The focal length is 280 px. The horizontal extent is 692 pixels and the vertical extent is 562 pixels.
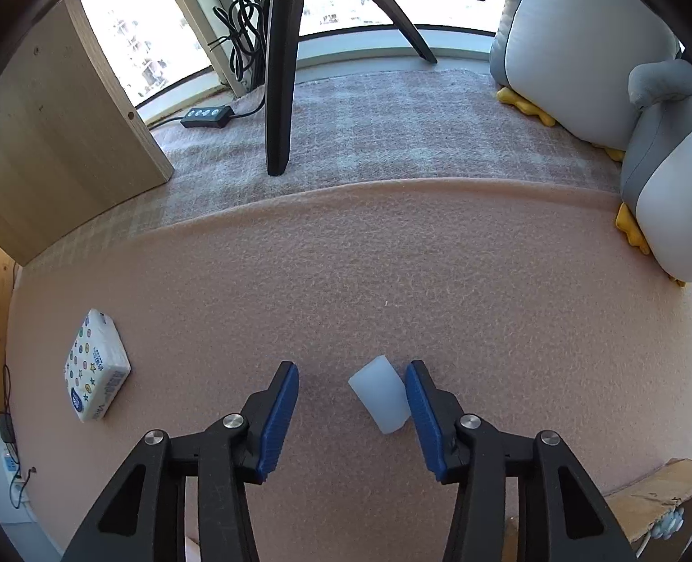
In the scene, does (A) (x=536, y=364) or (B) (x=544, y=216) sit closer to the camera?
(A) (x=536, y=364)

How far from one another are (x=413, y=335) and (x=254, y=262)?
9.6 centimetres

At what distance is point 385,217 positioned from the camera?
0.494 feet

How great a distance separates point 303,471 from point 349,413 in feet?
0.131

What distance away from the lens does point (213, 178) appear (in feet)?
0.617

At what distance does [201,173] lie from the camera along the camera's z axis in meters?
0.194

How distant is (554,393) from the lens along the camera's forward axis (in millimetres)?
104

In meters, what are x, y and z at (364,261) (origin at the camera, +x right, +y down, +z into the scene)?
(0.009, -0.010, 0.144)

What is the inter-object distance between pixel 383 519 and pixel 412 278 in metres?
0.126

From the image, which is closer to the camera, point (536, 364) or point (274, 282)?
point (536, 364)

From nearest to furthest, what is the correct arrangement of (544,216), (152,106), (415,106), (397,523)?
1. (397,523)
2. (544,216)
3. (415,106)
4. (152,106)

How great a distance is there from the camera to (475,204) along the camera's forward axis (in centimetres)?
14.5

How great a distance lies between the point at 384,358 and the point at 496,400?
0.060m

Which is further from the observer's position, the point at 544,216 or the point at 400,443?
the point at 544,216

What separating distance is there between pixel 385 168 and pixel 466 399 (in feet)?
0.457

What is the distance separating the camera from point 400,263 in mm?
140

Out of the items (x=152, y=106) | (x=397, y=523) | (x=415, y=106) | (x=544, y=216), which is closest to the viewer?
(x=397, y=523)

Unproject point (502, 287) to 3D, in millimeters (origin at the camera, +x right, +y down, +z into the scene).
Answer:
(81, 3, 127)

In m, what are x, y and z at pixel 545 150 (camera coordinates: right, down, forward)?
(0.150, -0.102, 0.153)

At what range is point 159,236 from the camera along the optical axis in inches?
7.04

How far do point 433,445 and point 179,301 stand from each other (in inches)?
6.45

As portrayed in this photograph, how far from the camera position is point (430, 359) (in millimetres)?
123

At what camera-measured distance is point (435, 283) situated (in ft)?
0.440
